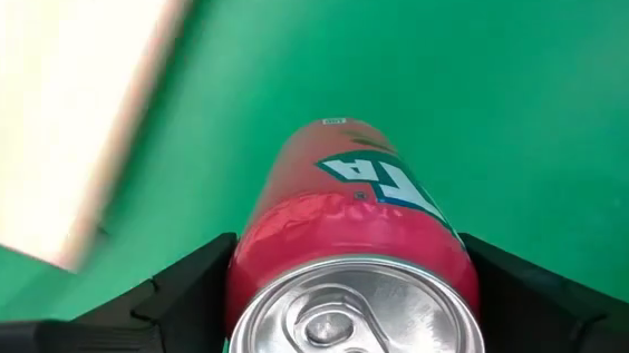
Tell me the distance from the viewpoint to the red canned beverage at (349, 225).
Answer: Depth: 7.4 centimetres.
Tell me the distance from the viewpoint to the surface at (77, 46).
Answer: Depth: 18.3 centimetres.
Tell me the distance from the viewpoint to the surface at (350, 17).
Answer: Depth: 24.0 centimetres.
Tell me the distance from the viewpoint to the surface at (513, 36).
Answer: Depth: 25.5 centimetres.
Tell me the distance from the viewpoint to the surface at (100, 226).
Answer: Depth: 25.2 centimetres.
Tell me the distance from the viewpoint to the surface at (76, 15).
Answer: Depth: 18.0 centimetres.
